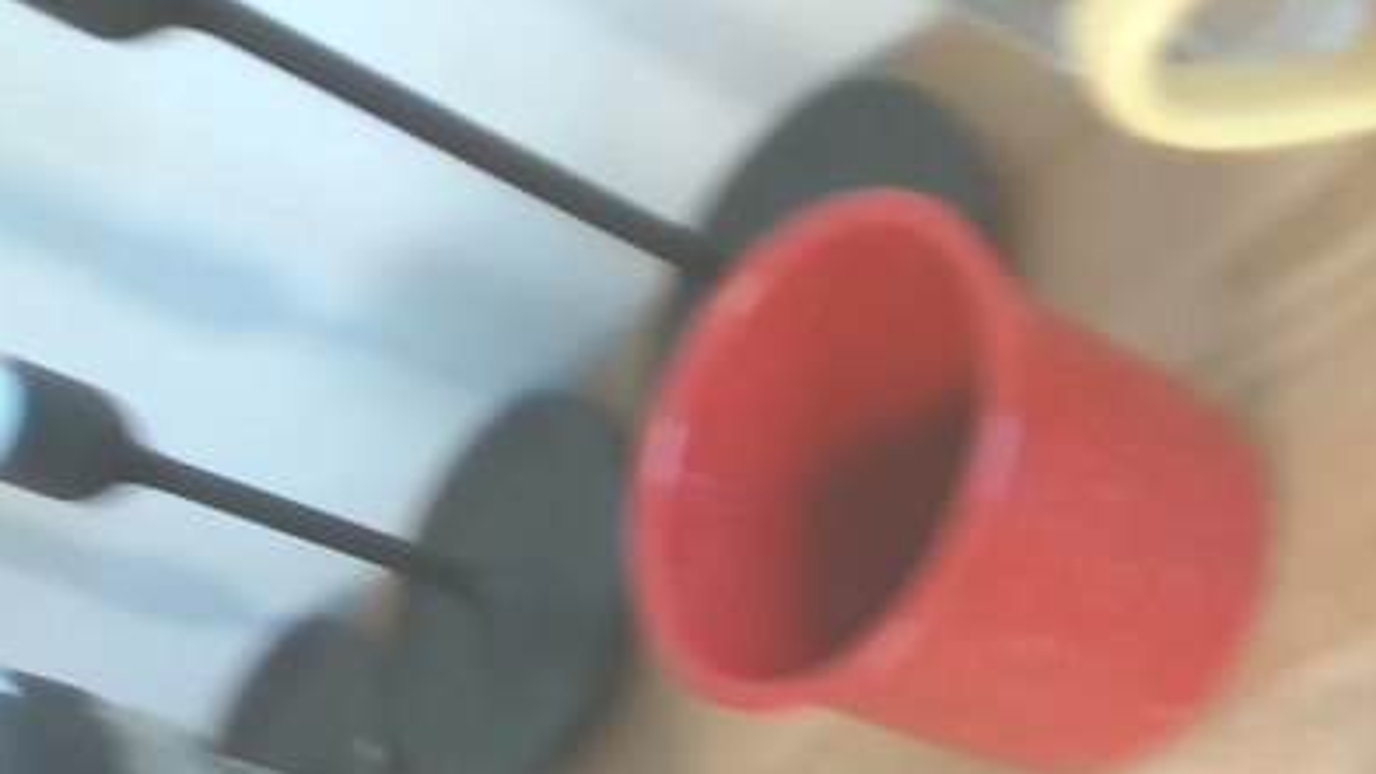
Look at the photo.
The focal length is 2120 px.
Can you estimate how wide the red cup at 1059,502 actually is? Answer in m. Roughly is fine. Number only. 0.07
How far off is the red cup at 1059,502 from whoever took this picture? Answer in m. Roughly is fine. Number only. 0.32
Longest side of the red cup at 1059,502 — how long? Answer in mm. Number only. 104
